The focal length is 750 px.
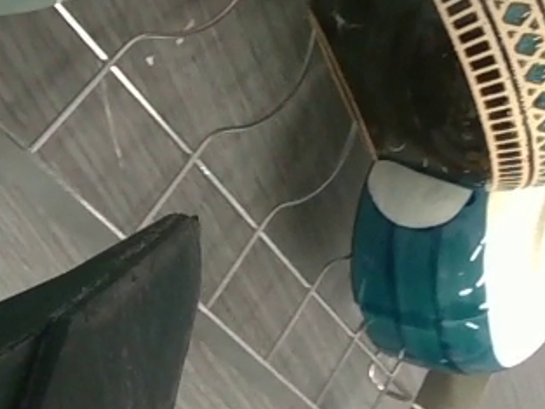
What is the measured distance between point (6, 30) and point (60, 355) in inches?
6.14

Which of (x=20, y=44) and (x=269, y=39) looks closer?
(x=20, y=44)

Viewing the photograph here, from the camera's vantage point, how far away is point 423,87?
7.57 inches

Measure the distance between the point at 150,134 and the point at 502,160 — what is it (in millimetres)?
126

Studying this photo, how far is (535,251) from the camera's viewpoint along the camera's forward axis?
260mm

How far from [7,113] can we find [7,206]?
2.7cm

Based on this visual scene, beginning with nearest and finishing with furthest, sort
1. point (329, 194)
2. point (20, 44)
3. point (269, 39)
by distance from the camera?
1. point (20, 44)
2. point (269, 39)
3. point (329, 194)

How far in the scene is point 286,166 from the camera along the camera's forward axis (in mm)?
321

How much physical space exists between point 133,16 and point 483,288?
0.15 meters

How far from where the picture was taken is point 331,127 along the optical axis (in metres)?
0.34

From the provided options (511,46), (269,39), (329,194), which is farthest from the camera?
(329,194)

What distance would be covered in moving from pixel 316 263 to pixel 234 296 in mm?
50

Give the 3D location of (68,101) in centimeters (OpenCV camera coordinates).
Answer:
(-6.2, -3.2, 24.5)

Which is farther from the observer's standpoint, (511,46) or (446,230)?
(446,230)

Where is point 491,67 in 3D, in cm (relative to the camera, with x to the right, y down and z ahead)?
(5.4, -3.4, 17.9)

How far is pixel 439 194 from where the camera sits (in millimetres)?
260

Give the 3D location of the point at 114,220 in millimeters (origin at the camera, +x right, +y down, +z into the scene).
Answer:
(-51, 5, 265)

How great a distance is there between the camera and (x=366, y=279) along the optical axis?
278mm

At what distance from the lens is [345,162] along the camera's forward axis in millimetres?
349

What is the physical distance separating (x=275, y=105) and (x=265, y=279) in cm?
7.4

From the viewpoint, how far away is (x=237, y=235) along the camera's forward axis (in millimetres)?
309

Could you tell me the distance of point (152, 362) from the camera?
12.8 cm

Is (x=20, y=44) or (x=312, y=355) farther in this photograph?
(x=312, y=355)
